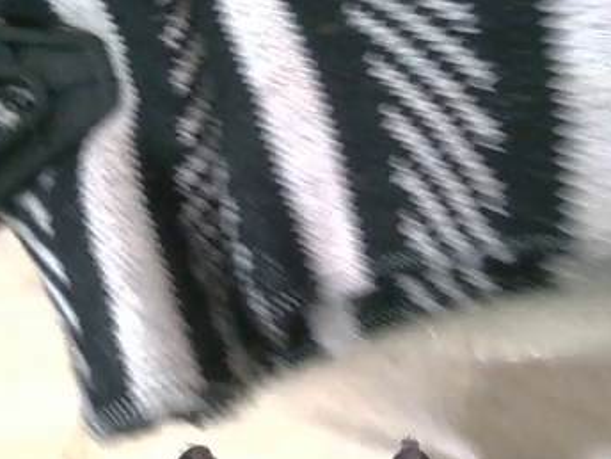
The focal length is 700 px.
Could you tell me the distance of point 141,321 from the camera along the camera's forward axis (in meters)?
0.109

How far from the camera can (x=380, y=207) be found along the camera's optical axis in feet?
0.330

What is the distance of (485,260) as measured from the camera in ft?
0.311

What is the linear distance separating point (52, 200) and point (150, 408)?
1.57 inches

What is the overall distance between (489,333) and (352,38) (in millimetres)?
46

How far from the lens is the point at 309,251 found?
107 millimetres

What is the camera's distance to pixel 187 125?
116mm

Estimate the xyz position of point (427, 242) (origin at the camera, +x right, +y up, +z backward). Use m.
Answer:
(0.017, -0.002, -0.098)

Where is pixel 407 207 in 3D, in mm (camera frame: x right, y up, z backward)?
(14, 3, -98)

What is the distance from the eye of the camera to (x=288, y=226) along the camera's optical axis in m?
0.109

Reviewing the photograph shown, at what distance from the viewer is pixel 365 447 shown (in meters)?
0.117

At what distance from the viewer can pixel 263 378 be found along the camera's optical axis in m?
0.131

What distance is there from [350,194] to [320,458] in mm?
51

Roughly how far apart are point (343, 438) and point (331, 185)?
0.150 feet

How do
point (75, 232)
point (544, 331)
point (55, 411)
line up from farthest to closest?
point (55, 411), point (75, 232), point (544, 331)

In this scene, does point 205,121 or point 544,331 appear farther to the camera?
point 205,121

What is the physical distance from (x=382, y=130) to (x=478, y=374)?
0.125 feet

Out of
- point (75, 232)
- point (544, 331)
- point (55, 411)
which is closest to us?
point (544, 331)

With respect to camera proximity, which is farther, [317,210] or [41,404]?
[41,404]

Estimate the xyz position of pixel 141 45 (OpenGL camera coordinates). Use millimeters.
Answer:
(-27, 31, -117)

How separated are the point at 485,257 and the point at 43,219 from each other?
0.243 feet

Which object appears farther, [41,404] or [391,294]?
[41,404]

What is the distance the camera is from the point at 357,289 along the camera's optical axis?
0.105 meters
